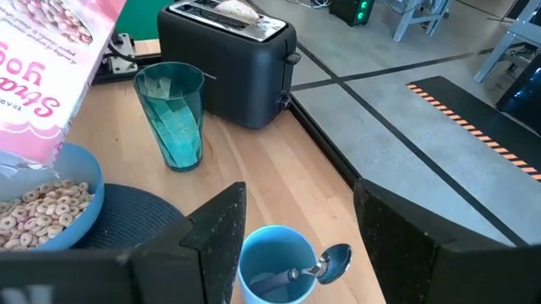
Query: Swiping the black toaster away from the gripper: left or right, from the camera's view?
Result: left
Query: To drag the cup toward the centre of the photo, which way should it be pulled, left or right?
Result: right
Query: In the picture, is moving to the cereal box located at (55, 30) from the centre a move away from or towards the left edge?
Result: towards
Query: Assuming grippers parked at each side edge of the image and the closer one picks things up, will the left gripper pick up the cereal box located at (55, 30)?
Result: yes
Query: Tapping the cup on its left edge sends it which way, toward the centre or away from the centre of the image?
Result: toward the centre
